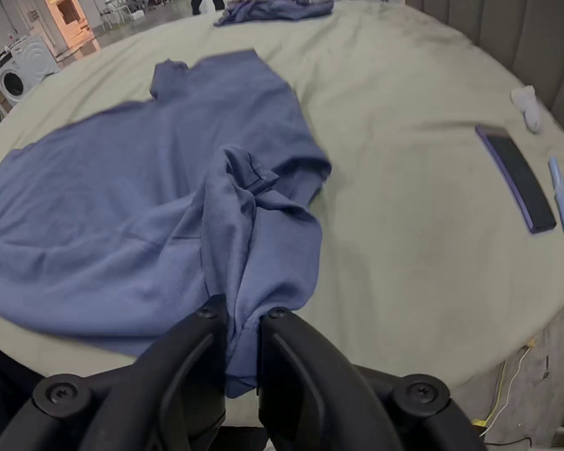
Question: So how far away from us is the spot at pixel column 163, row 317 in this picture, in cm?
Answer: 12.2 centimetres

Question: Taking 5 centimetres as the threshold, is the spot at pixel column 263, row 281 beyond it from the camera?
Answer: Yes

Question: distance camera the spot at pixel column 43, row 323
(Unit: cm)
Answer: 12.0 centimetres

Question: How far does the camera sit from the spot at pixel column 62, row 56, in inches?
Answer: 122.4 inches

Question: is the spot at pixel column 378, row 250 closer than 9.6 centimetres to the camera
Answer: No

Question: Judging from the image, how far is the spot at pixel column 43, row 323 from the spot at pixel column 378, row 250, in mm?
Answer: 280 millimetres

